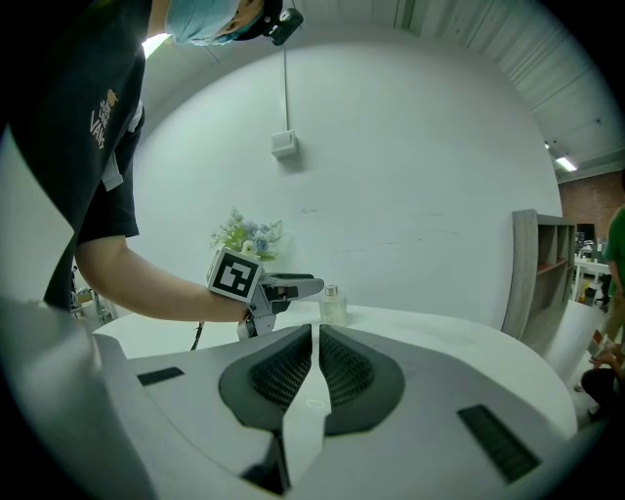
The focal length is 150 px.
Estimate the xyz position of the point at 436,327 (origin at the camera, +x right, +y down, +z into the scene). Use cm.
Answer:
(29.2, 18.7, 27.2)

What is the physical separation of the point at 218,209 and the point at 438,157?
37.90 inches

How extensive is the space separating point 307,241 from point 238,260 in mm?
360

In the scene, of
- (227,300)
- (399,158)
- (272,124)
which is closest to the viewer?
(227,300)

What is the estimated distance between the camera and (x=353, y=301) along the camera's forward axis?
0.506m

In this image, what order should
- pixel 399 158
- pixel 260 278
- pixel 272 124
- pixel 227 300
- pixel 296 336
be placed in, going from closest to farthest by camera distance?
pixel 296 336
pixel 227 300
pixel 260 278
pixel 399 158
pixel 272 124

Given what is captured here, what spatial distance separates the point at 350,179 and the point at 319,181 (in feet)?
0.353

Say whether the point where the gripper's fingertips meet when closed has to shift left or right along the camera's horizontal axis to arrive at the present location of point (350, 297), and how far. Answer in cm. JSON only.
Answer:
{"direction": "right", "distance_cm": 13.3}

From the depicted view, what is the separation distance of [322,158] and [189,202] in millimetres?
719

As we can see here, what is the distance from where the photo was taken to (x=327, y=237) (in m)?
0.510

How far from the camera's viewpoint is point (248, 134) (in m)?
0.537

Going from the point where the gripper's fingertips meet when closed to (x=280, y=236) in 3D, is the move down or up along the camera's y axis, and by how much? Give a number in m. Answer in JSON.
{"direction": "up", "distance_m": 0.102}

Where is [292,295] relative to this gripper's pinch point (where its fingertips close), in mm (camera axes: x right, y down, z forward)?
(-31, 25, 139)

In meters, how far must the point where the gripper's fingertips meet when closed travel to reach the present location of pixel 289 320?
0.348

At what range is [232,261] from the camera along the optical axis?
0.557ft

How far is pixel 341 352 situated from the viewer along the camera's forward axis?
76 millimetres

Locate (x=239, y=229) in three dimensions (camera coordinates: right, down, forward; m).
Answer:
(-0.229, -0.064, 0.419)

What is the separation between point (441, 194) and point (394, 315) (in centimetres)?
47.1

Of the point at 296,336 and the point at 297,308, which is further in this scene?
the point at 297,308

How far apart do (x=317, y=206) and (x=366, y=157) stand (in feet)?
0.841

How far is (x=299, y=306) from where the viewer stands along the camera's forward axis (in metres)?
0.503

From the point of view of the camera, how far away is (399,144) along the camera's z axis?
0.443 meters

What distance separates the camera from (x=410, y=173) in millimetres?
447

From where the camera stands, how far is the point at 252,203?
55.5 centimetres

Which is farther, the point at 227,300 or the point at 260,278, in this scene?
the point at 260,278

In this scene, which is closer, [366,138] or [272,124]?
[366,138]

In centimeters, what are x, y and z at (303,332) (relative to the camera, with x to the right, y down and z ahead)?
(-0.8, 5.8, 9.5)
